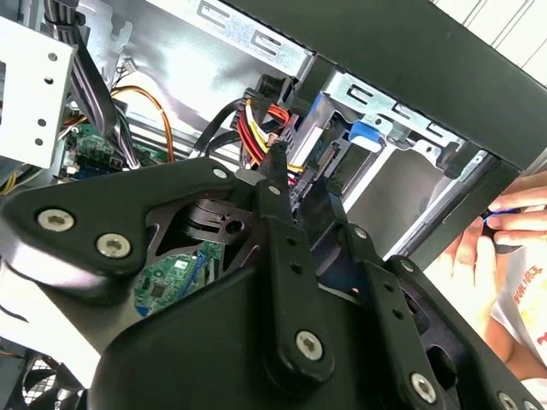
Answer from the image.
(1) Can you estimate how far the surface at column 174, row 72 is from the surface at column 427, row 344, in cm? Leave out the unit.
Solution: 28.1
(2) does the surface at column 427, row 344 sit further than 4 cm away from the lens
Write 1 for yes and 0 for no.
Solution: 1
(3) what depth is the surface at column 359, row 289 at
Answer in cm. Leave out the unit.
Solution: 9.6
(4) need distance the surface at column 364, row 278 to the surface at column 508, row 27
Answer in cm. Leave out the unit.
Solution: 34.0
